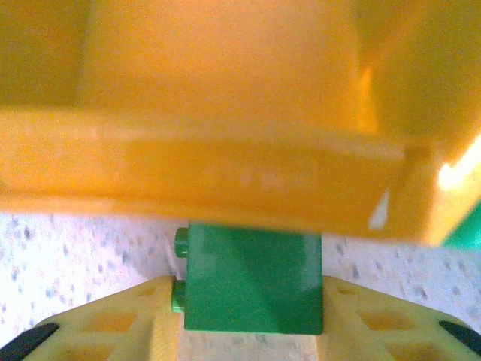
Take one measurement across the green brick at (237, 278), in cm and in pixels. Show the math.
Actual span ≈ 3.8 cm
Edges: (186, 277), (322, 281)
Span in the image = √((322 - 186)² + (281 - 277)²) = 136 px
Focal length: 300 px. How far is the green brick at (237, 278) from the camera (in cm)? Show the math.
Depth = focal length × actual span / span in the image = 300 × 3.8 / 136 = 8.4 cm
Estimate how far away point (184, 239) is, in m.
0.085
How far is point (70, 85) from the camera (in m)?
0.096
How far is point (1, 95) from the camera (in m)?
0.071
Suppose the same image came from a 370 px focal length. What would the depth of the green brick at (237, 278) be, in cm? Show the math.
Depth = focal length × actual span / span in the image = 370 × 3.8 / 136 = 10.3 cm
